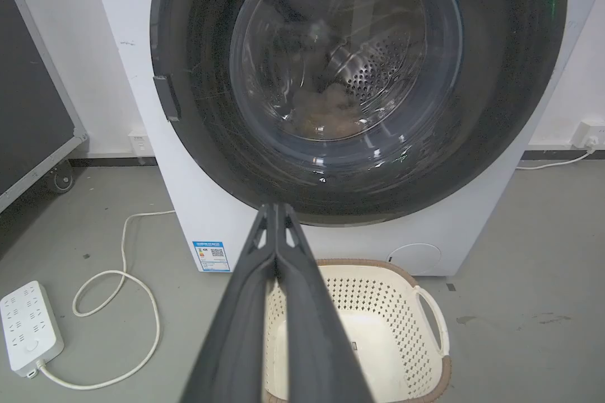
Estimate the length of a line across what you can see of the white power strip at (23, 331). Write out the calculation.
Actual size ≈ 11.1 cm
Endpoints: (5, 338), (55, 321)
Size in pixels = √((55 - 5)² + (338 - 321)²) = 53 px
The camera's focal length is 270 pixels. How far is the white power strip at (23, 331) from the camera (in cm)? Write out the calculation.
Depth = focal length · actual size / size in pixels = 270 · 11.1 / 53 = 56.5 cm
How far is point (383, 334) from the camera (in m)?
0.556
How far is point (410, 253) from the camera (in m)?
0.586
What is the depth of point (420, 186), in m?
0.416
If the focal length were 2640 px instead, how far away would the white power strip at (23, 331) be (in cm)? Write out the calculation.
Depth = focal length · actual size / size in pixels = 2640 · 11.1 / 53 = 552.9 cm
